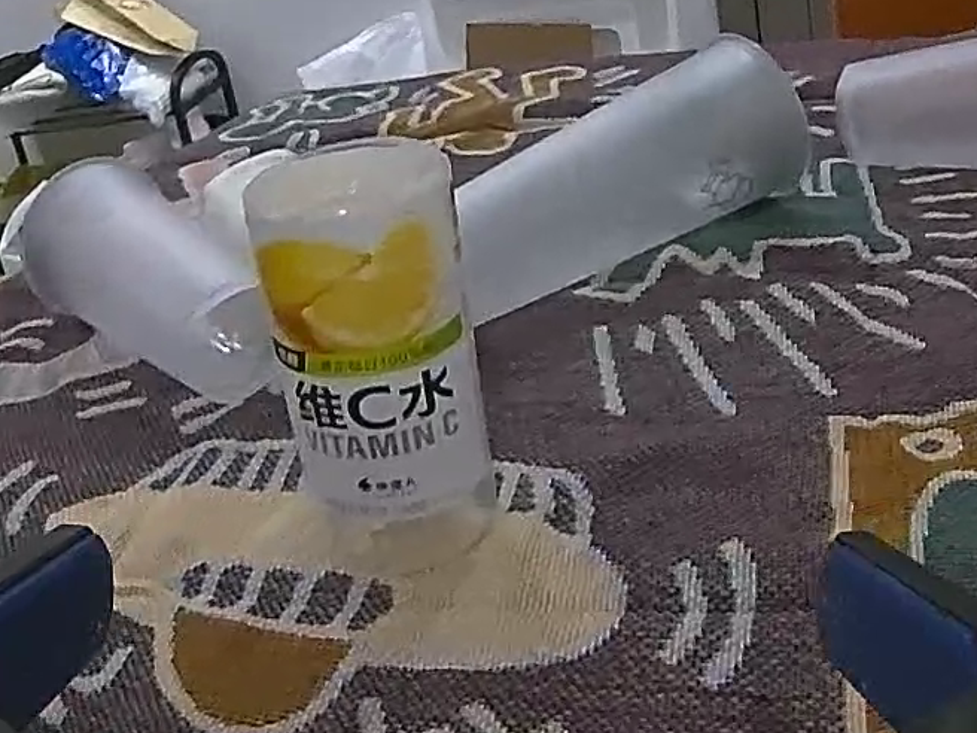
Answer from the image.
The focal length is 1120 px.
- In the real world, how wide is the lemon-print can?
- 57 mm
